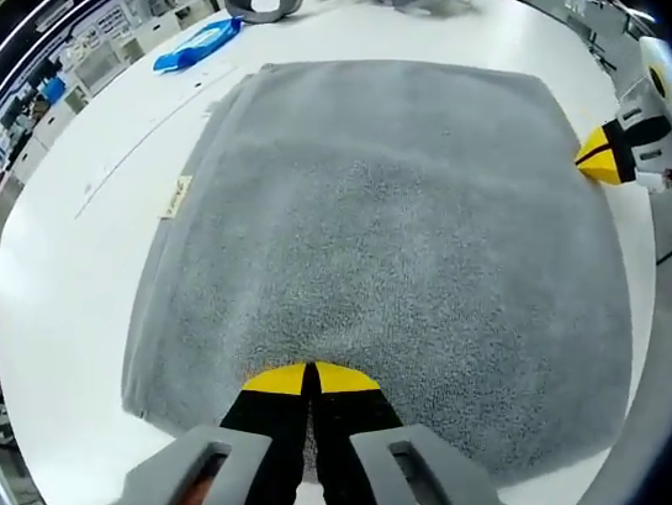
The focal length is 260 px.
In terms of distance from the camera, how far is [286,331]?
0.125 metres

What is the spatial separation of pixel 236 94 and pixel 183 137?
2.79 inches

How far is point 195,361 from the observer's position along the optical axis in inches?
4.82

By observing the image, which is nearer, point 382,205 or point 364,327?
point 364,327

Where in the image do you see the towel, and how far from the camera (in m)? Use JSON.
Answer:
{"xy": [393, 254], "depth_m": 0.136}

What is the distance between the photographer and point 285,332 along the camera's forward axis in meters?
0.125

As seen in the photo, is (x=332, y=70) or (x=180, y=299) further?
(x=332, y=70)

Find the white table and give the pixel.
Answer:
[72, 315]

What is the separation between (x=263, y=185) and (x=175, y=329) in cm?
10.7

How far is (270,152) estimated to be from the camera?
0.175 metres

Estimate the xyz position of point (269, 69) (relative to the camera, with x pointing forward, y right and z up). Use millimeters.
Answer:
(234, -72, 204)

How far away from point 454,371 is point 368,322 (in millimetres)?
51

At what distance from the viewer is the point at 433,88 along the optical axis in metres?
0.193

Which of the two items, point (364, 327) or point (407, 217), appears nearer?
point (364, 327)

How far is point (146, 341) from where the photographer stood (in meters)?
0.128

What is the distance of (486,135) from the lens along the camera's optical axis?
0.542 feet

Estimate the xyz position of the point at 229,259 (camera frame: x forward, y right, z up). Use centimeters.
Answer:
(14.5, -6.2, -0.5)

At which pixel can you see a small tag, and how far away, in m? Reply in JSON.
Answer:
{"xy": [174, 196], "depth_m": 0.176}

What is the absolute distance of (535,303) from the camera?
11.5cm

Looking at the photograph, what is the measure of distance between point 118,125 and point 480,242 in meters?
0.486
